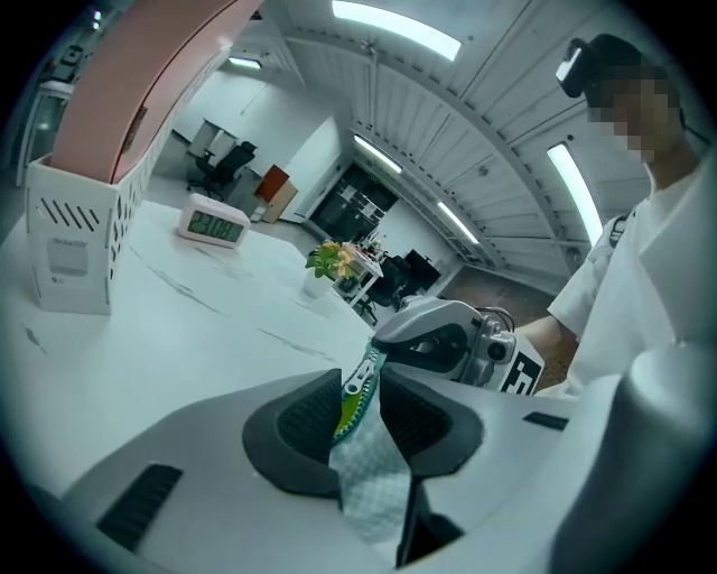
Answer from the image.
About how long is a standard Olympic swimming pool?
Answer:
50 metres
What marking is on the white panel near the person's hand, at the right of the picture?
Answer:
It has a blocky black-and-white square pattern, like a tracking marker.
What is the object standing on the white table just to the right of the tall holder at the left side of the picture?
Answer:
It is a small digital clock with a pale case.
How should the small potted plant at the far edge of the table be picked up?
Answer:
Grip it gently by the pot and keep it upright, so the leaves and flowers aren't crushed.
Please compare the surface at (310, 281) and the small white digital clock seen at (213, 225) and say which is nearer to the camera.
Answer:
The small white digital clock seen at (213, 225).
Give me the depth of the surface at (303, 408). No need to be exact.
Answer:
Approx. 7 cm.
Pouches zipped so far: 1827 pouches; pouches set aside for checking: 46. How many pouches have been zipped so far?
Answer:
So far, 1827 pouches have been zipped.
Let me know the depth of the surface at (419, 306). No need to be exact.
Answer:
Approx. 14 cm.
